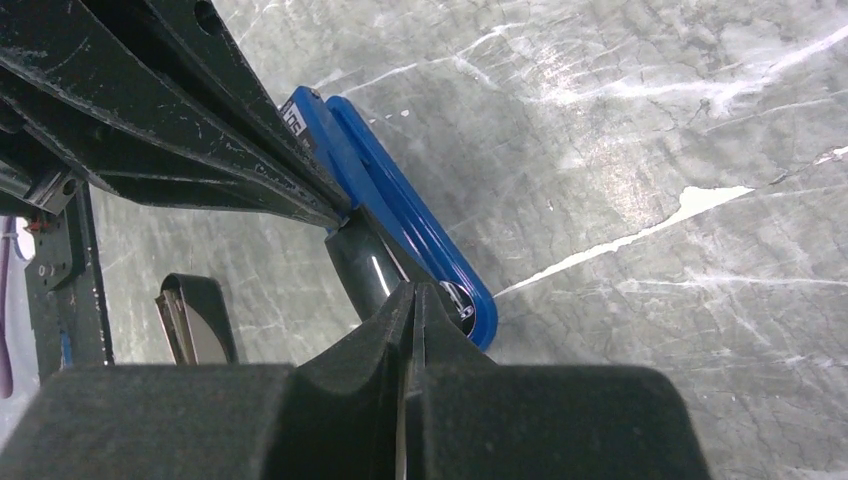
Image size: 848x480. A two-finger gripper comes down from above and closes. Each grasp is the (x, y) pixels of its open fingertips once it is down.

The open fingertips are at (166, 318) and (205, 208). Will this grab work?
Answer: No

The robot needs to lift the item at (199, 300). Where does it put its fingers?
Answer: [[183, 370], [224, 256]]

